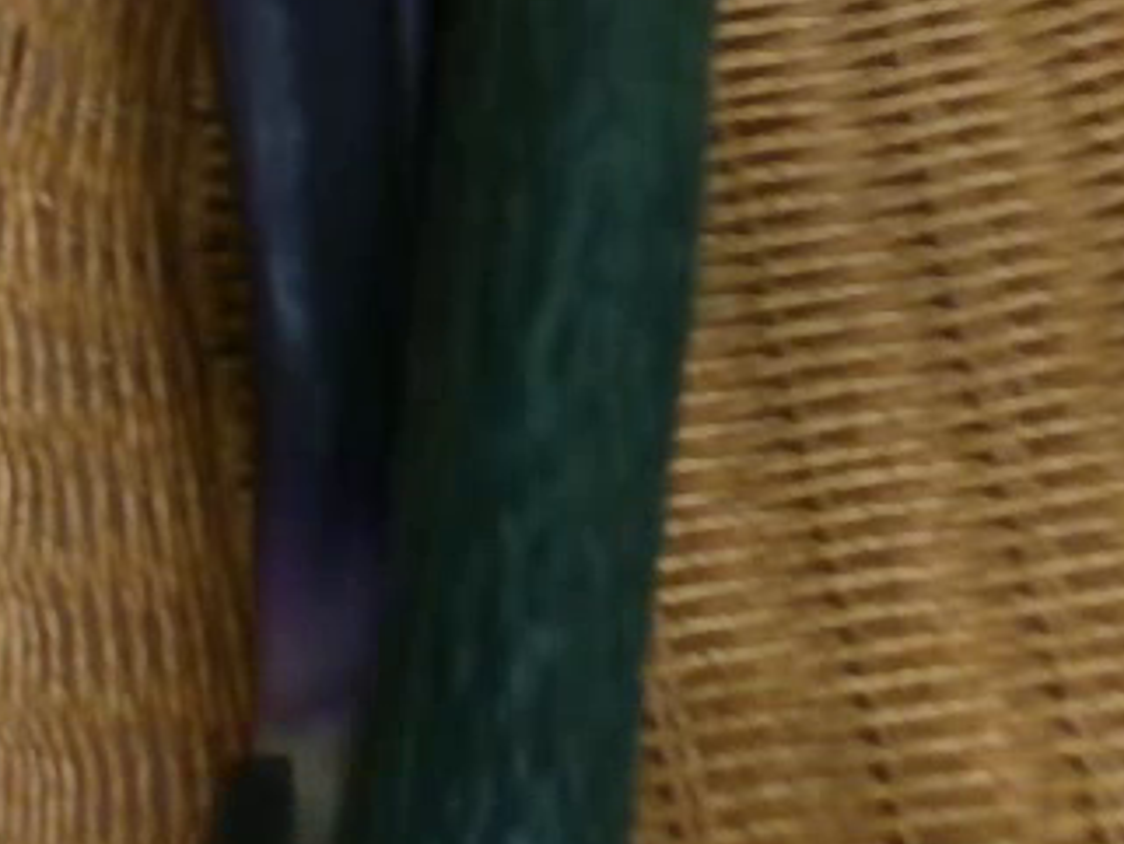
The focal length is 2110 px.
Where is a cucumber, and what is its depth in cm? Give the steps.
Pixel: (554, 369)
Endpoints: (412, 360), (681, 386)
Apparent size = sqrt((681 - 412)^2 + (386 - 360)^2) = 270 px
Actual size ≈ 3.5 cm
Distance = focal length * actual size / apparent size = 2110 * 3.5 / 270 = 27.4 cm
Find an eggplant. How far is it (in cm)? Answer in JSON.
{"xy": [309, 197], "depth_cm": 30.2}
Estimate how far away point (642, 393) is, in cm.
26.9
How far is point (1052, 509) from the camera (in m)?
0.315
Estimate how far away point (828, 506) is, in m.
0.319
